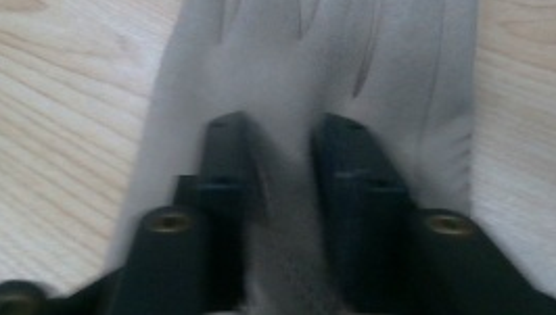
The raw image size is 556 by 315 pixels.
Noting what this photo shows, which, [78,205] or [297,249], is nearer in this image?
[297,249]

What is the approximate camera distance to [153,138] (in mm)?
112

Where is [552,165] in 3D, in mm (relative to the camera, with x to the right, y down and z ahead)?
(69, 2, 121)

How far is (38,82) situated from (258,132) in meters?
0.075

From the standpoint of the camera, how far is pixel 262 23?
0.105 m

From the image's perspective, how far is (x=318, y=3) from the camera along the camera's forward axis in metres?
0.104

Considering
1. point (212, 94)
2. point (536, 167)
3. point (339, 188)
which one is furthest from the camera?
point (536, 167)

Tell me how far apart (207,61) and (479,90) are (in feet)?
0.245

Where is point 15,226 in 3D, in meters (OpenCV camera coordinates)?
(-0.067, 0.018, 0.112)

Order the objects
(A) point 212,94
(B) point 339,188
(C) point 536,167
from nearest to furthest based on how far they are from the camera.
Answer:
1. (B) point 339,188
2. (A) point 212,94
3. (C) point 536,167

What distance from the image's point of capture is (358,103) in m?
0.097

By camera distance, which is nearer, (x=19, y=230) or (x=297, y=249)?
(x=297, y=249)

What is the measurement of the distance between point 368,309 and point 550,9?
0.373ft

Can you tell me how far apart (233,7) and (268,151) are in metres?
0.044

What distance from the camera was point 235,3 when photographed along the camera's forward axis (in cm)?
11.4

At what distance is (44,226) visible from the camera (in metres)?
0.112

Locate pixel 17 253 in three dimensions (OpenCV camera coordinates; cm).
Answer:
(-6.5, 2.4, 11.0)

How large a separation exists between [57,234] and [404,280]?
0.085 metres

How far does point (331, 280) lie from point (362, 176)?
2.2 cm

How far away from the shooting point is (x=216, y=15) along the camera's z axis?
0.115 meters

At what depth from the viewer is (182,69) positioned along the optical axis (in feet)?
0.361

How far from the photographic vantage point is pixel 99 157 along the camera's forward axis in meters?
0.119

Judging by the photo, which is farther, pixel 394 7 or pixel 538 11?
pixel 538 11
